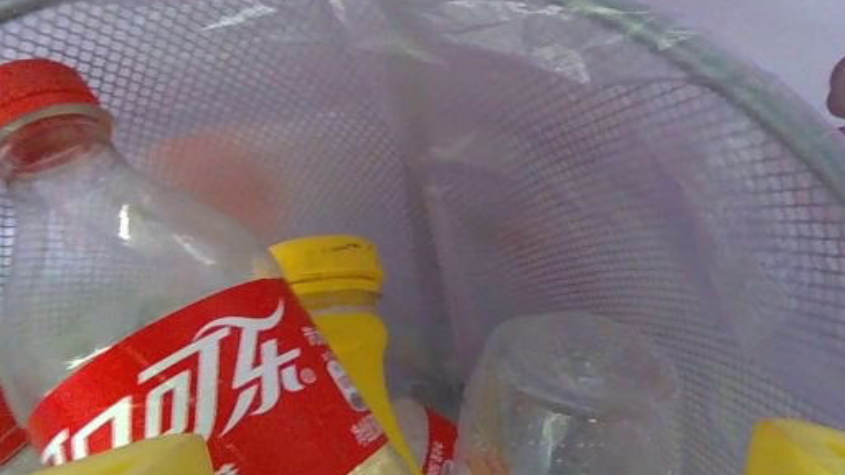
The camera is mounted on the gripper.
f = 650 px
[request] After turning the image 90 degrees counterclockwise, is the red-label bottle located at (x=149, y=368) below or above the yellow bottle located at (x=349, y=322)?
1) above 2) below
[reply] 2
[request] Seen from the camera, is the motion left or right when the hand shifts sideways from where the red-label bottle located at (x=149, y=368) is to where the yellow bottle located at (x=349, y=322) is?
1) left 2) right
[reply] 2
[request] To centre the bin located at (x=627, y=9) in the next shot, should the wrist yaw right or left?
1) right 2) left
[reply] 1
